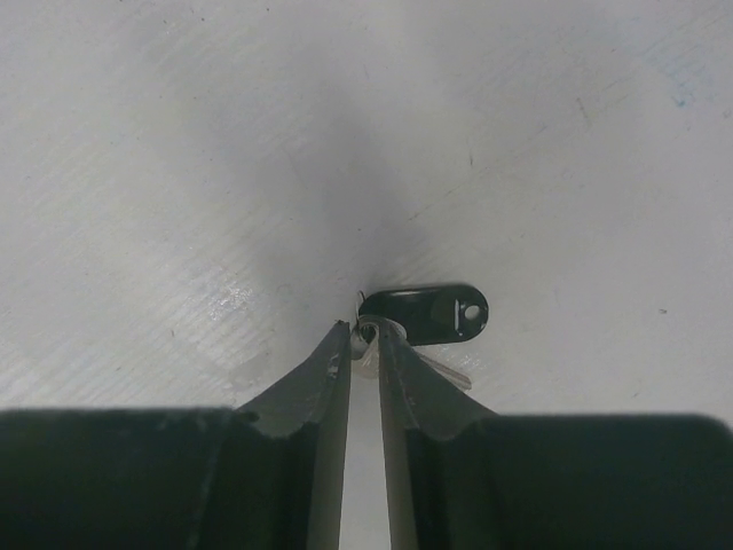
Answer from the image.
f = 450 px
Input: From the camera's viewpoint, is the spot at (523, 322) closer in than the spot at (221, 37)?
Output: no
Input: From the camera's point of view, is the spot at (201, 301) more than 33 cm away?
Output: no
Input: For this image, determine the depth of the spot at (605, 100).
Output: Looks like 15.8 cm.
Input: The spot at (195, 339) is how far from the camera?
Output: Around 16.0 cm.
